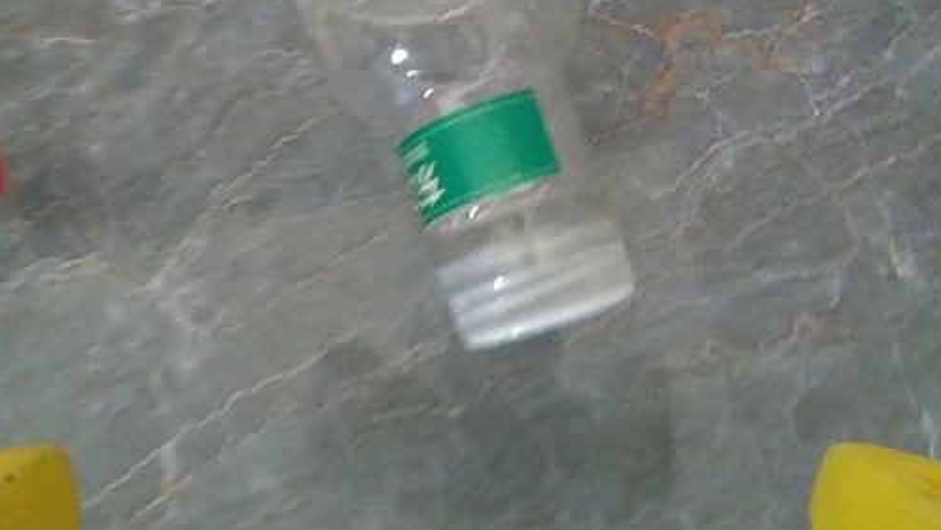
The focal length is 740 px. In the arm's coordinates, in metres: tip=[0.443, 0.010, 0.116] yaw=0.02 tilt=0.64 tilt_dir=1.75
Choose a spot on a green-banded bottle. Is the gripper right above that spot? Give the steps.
Green-banded bottle: at (430, 36)
Spot straight below the gripper: (486, 404)
Gap right in the picture ≈ -0.007 m
Gap up in the picture ≈ 0.078 m
Picture right, in the arm's axes = (cos(yaw), sin(yaw)) = (cos(0.02), sin(0.02)) = (1.000, 0.020)
Picture up, in the arm's axes = (-sin(yaw), cos(yaw)) = (-0.020, 1.000)
Move = gap right × picture right + gap up × picture up = -0.007 × (1.000, 0.020) + 0.078 × (-0.020, 1.000) = (-0.009, 0.078) m
Goal = tip + move = (0.443, 0.010) + (-0.009, 0.078) = (0.434, 0.088) m
Distance to move = √((-0.009)² + 0.078²) = 0.079 m
Lined up (within 0.02 m)? 0.079 ≥ 0.02, so no
